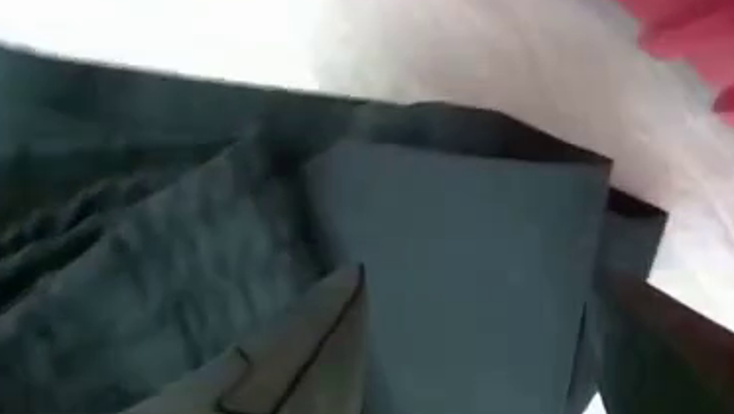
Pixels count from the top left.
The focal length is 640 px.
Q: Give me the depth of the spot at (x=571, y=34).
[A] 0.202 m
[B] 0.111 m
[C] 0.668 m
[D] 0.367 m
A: A
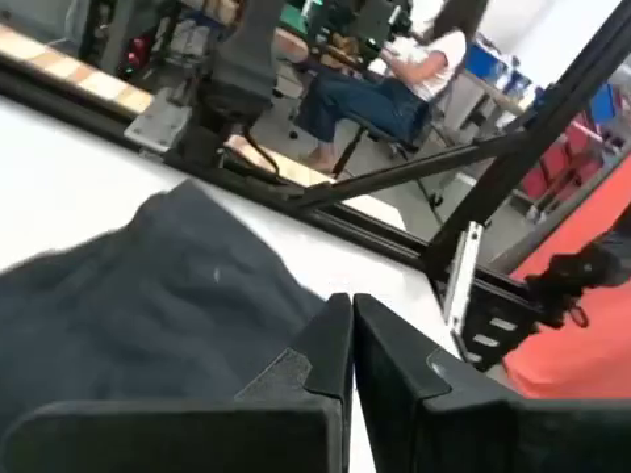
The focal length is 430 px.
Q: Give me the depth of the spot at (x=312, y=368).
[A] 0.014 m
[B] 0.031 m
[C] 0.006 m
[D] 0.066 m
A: D
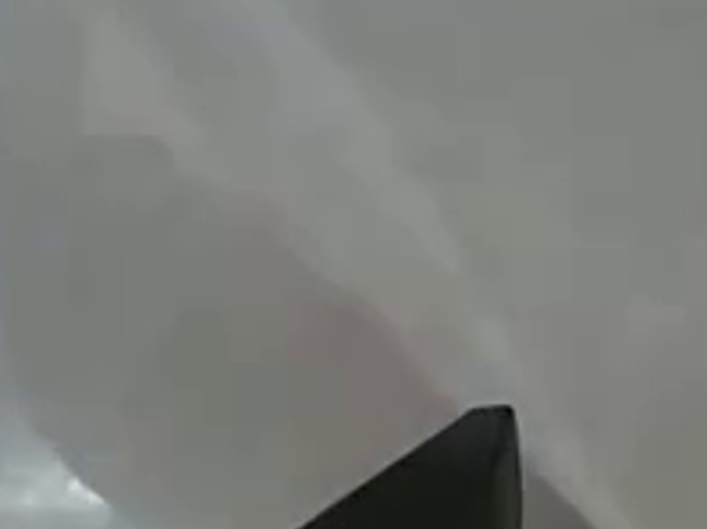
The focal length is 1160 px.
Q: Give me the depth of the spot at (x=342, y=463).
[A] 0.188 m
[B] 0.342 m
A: B
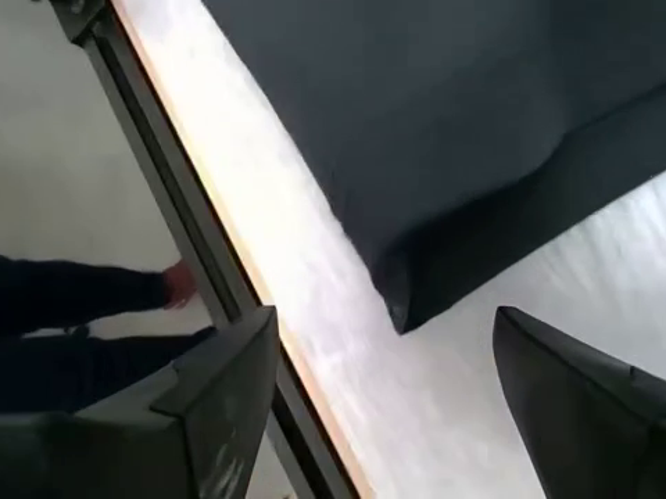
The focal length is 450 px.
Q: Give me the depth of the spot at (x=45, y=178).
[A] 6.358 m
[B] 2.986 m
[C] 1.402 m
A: C
